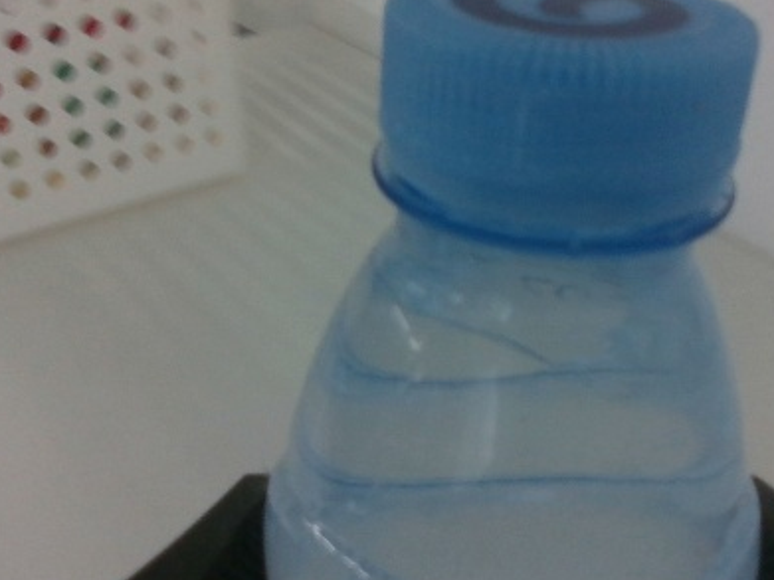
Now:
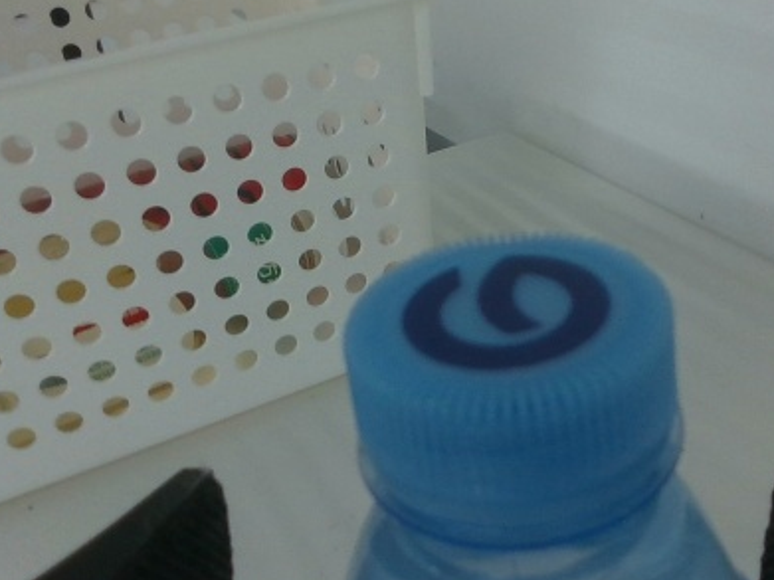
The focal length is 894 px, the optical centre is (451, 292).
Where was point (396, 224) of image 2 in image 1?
[214, 71]
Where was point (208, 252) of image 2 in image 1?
[57, 76]
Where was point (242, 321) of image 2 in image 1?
[87, 137]
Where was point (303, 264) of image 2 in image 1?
[134, 93]
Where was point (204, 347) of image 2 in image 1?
[57, 155]
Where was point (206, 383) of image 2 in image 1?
[58, 187]
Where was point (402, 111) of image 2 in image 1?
out of view
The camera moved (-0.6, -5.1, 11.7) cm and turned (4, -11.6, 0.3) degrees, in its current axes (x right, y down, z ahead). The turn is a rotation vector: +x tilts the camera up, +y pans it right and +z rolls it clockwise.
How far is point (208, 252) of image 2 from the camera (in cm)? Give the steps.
In image 1: (57, 76)
Lens distortion: small
Without the rotation = (57, 76) rotated by (-4, 11.6, -0.3) degrees = (261, 154)
Parallax in y = 154 − 252 = -98 px
Pixels from centre = 154 − 292 = -138 px
Depth = (focal length × move down − pixels from centre × move ahead) / parallax = (894 × (-5.1) − (-138) × 11.7) / (-98) = (-4559.4 − (-1614.6)) / (-98) = -2944.8 / (-98) = 30.0 cm
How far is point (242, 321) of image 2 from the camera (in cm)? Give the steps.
In image 1: (87, 137)
Lens distortion: small
Without the rotation = (87, 137) rotated by (-4, 11.6, -0.3) degrees = (286, 209)
Parallax in y = 209 − 321 = -112 px
Pixels from centre = 209 − 292 = -83 px
Depth = (focal length × move down − pixels from centre × move ahead) / parallax = (894 × (-5.1) − (-83) × 11.7) / (-112) = (-4559.4 − (-971.1)) / (-112) = -3588.3 / (-112) = 32.0 cm
